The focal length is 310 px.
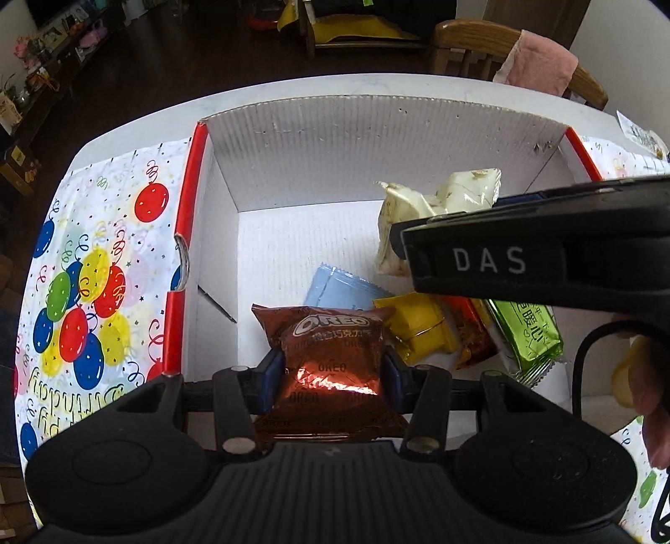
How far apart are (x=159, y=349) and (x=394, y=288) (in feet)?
0.629

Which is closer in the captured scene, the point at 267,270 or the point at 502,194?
the point at 267,270

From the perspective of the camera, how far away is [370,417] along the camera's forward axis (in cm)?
12.7

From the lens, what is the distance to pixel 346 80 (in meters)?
0.343

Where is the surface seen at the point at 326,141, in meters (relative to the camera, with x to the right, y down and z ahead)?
(-0.003, -0.095, 0.204)

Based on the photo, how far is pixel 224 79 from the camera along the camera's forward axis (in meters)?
1.461

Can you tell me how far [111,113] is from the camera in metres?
1.435

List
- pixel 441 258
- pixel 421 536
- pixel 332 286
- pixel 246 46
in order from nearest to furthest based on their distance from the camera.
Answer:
pixel 421 536 < pixel 441 258 < pixel 332 286 < pixel 246 46

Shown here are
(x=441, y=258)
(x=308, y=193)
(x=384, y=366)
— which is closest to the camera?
(x=441, y=258)

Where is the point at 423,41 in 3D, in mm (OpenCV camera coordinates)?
(547, -1411, 1406)

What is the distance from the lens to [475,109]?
0.584ft

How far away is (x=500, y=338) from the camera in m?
0.173

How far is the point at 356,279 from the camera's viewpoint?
0.774ft

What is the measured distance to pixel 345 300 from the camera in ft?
0.734

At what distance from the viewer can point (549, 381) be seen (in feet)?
0.679

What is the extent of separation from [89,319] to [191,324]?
18.4 cm

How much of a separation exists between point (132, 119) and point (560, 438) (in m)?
2.043

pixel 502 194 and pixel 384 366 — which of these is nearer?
pixel 384 366

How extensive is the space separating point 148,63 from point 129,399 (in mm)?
2673

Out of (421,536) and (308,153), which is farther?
(308,153)

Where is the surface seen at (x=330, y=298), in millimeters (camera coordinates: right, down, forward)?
(-1, 14, 223)

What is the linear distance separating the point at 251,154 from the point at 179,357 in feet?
0.487

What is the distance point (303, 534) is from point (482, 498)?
3.2 cm
